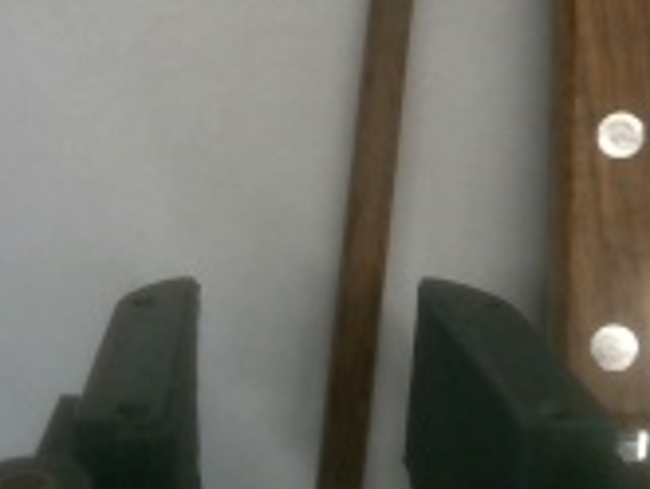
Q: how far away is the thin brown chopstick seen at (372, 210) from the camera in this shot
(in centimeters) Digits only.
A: 12.4
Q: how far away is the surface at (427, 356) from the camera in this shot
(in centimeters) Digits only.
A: 9.3
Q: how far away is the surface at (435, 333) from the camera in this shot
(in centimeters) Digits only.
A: 9.1
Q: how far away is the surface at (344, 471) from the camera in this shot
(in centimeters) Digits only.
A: 12.2
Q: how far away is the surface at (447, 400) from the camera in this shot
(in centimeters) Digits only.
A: 8.8
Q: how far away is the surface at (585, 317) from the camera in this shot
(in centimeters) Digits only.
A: 11.1
